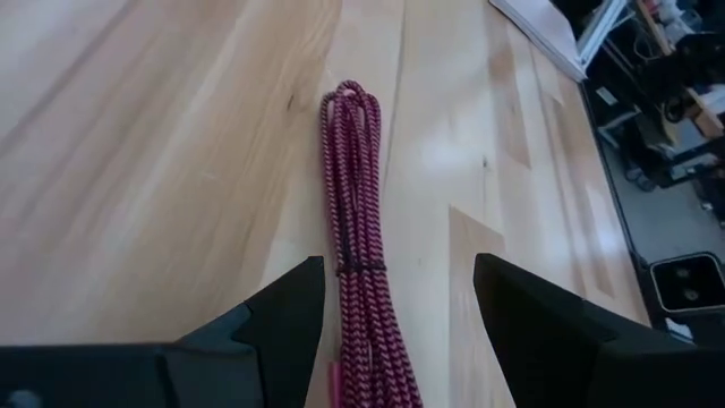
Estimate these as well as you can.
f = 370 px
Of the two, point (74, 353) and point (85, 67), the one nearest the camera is point (74, 353).
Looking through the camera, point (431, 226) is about 18.0 cm away.
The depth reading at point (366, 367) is 11.5 cm.
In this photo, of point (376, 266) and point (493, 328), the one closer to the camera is point (493, 328).
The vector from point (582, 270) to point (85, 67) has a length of 29.7 cm.
